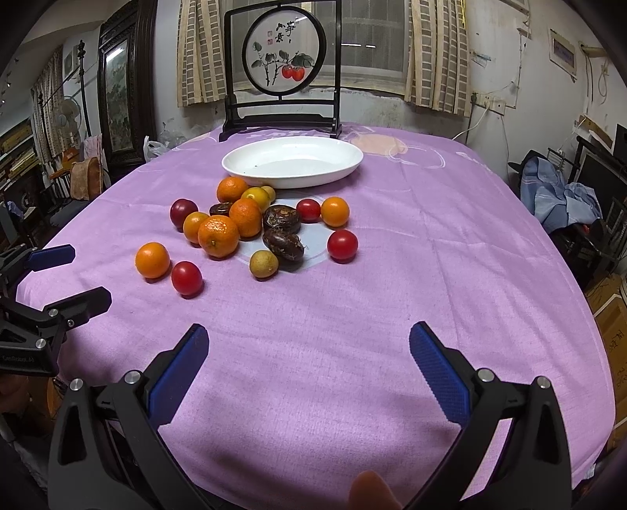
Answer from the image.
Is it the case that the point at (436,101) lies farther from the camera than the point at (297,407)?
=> yes
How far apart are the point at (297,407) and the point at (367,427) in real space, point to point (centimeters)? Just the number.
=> 4.5
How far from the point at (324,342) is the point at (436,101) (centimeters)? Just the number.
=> 112.4
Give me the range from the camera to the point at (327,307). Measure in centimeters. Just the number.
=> 19.4
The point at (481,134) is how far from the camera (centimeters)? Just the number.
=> 93.7
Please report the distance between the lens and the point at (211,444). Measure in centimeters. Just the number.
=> 10.2
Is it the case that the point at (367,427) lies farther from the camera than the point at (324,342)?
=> no
